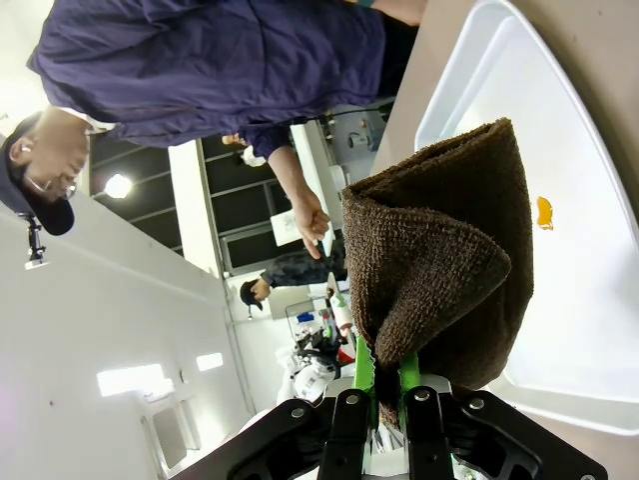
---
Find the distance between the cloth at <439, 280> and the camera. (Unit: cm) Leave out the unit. 10.6
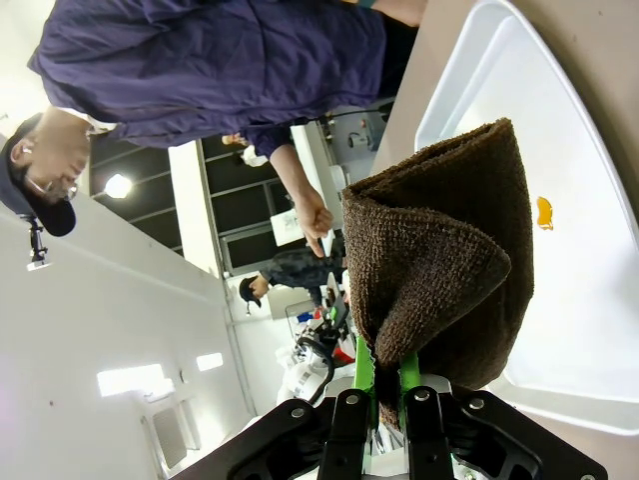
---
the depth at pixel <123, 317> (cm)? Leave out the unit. 263.5
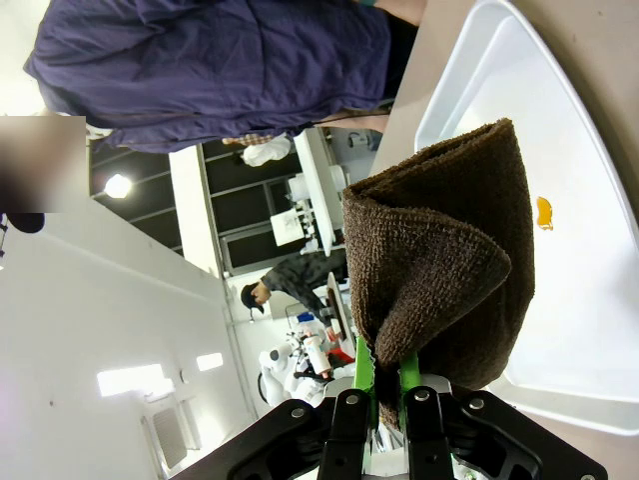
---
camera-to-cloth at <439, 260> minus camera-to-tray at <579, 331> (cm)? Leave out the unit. -14.5
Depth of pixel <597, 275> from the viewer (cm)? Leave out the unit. 21.8
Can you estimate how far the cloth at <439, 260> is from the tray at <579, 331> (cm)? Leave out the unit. 24.8
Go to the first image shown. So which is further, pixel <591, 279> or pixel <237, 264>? pixel <237, 264>
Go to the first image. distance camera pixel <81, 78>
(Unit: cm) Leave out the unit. 44.6
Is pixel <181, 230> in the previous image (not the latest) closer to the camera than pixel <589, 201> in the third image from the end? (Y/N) N
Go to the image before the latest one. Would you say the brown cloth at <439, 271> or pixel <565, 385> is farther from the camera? pixel <565, 385>
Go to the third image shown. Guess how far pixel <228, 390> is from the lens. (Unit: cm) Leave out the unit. 462.3
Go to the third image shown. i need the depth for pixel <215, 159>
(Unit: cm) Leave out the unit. 616.6
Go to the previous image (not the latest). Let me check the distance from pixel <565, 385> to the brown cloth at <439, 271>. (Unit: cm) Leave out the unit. 29.1
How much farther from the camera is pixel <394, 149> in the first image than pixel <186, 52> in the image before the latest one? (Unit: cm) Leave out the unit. 13.5
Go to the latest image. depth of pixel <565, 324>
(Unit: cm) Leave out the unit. 26.9
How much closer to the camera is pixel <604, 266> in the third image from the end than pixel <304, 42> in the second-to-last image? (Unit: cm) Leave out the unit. 28.5
